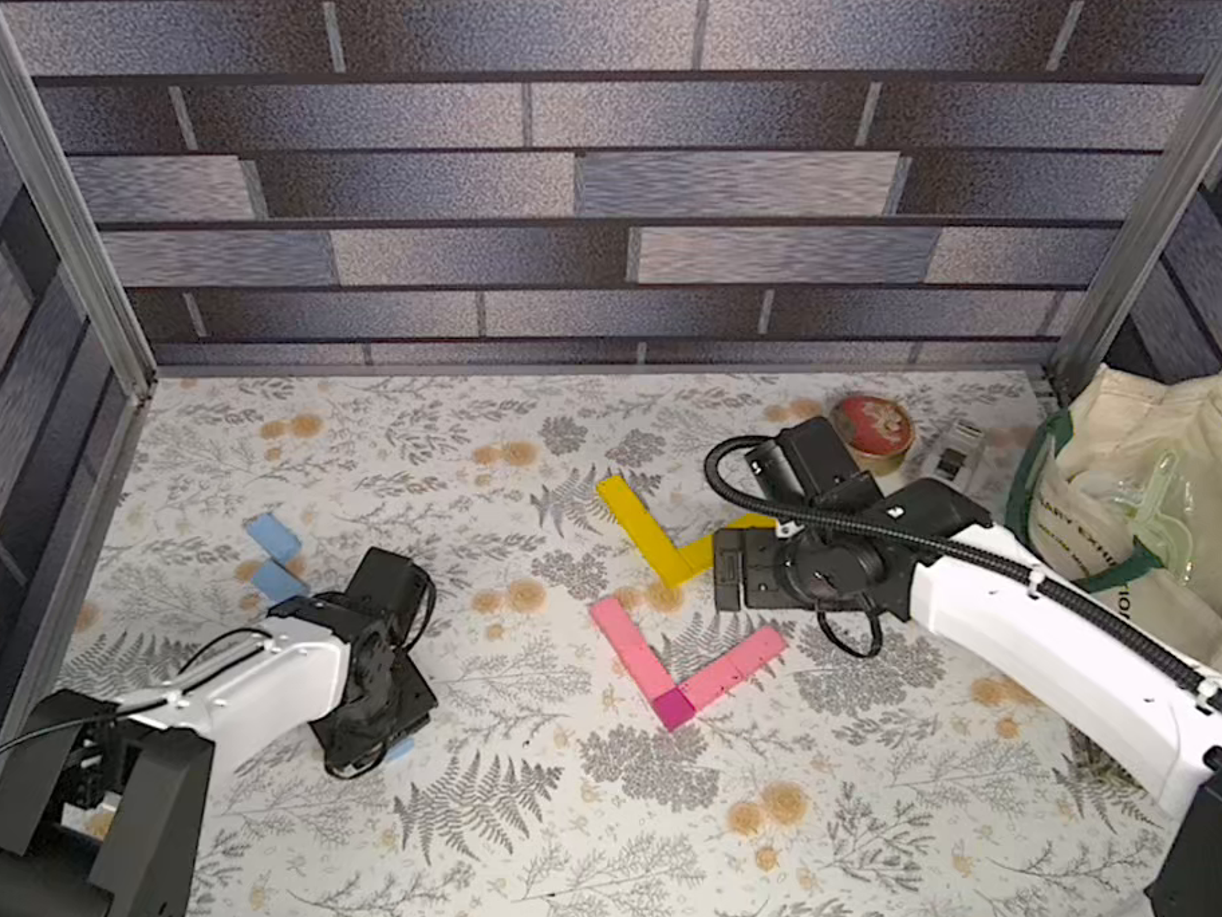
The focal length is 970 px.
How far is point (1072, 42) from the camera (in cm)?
95.2
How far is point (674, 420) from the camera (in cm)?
119.1
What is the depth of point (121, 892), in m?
0.448
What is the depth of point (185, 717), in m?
0.506
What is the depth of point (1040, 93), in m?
0.995
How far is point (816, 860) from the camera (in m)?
0.858
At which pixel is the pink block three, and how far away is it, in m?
(645, 662), 0.971 m
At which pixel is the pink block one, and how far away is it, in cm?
(752, 654), 98.0 cm
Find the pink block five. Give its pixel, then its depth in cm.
(619, 629), 100.4 cm
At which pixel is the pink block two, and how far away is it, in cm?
(713, 681), 96.1 cm
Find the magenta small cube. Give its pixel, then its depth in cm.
(674, 707), 94.2 cm
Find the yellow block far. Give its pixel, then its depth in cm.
(626, 506), 109.7 cm
